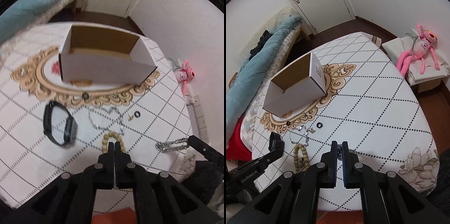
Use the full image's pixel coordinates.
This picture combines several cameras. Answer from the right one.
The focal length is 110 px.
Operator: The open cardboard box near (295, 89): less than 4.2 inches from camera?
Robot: No
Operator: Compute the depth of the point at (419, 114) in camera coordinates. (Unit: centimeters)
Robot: Maybe 15.4 centimeters.
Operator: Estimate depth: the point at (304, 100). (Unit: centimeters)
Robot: The camera is 26.0 centimeters from the point at (304, 100).
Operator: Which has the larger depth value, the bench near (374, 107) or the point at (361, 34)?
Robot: That would be the point at (361, 34).
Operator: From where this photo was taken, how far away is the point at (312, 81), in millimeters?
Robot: That's 212 millimeters.
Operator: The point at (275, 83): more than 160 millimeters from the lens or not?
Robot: Yes
